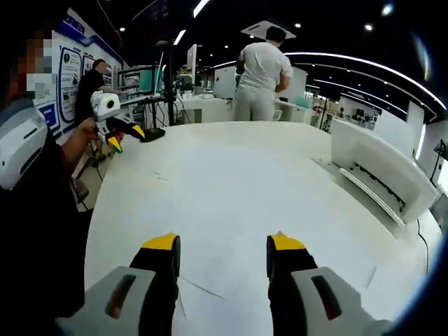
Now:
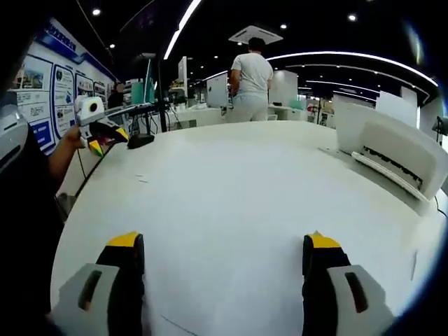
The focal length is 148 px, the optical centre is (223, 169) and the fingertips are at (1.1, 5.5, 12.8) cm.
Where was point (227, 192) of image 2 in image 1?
[231, 194]
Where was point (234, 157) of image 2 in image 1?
[237, 162]
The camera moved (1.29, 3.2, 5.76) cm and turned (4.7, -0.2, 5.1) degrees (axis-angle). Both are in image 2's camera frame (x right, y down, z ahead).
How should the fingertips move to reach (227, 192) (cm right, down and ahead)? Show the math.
In image 1: (231, 194)
Lens distortion: small
Corrected for the turn = (231, 194) rotated by (-4.7, 0.2, -5.1) degrees = (234, 206)
Shift in y = 206 - 192 = 14 px
Pixels from centre = 206 - 169 = 37 px
Depth = (focal length × move down - pixels from centre × move ahead) / shift = (148 × 3.2 - 37 × 5.76) / 14 = (473.6 - 213.12) / 14 = 260.48 / 14 = 18.6 cm
Right of the camera = (x - centre x) × depth / focal length = (227 - 223) × 18.6 / 148 = 0.5 cm
Down from the camera = (y - centre y) × depth / focal length = (192 - 169) × 18.6 / 148 = 2.9 cm
Offset = (right, down, depth) - fingertips = (0.5, 2.9, 18.6) - (1.1, 5.5, 12.8) = (-0.6, -2.6, 5.8) cm
Between the fingers? no
